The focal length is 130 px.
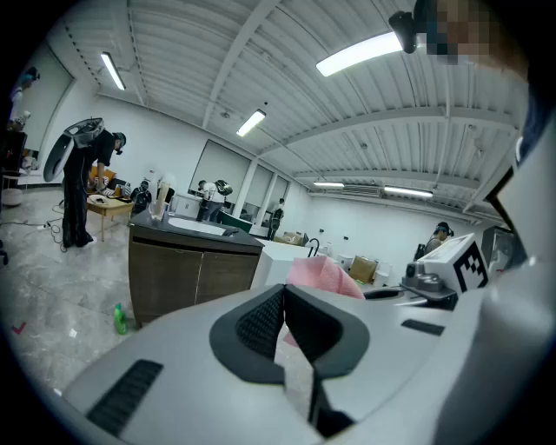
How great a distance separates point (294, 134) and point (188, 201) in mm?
3065

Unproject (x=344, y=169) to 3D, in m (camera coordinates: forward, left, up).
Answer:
(3.518, -1.902, 1.534)

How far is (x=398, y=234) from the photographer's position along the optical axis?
3222 mm

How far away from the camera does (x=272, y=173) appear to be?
4840 millimetres

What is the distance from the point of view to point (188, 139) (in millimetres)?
2914

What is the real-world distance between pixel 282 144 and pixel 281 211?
2.43 m

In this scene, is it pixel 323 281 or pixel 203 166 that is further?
pixel 203 166

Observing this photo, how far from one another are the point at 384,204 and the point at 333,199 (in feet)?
6.48

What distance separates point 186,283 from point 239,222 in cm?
312.8

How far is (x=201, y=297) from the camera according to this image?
0.69 m

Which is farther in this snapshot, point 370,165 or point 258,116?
point 370,165

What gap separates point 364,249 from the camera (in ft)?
12.83

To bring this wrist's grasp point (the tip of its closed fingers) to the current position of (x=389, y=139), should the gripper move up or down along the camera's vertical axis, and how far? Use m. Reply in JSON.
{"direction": "up", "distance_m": 1.528}

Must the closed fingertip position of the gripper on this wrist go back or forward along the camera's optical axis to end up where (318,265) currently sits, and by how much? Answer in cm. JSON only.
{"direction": "forward", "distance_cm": 5.1}

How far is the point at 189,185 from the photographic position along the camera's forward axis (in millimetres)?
3319

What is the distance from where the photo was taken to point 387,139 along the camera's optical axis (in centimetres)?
173.8

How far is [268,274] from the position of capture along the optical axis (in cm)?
126.9

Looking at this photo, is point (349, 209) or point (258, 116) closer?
point (258, 116)

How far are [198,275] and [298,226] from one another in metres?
5.24

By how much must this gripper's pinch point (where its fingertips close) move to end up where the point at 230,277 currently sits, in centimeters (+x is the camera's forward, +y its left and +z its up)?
(68.9, 33.4, -31.7)

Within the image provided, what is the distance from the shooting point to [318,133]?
2.20 metres

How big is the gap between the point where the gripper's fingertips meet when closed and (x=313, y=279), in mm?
53

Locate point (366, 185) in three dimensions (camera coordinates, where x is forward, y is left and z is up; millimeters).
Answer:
(3651, -2718, 1145)

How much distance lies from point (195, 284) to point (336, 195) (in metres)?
5.12

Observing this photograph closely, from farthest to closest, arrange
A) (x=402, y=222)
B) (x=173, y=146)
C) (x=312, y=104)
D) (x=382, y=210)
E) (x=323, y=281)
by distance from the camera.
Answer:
1. (x=382, y=210)
2. (x=402, y=222)
3. (x=173, y=146)
4. (x=312, y=104)
5. (x=323, y=281)

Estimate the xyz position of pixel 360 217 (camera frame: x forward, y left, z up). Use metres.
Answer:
(4.210, -2.846, 0.141)

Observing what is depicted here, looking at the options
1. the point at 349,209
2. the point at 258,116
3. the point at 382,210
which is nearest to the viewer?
the point at 258,116
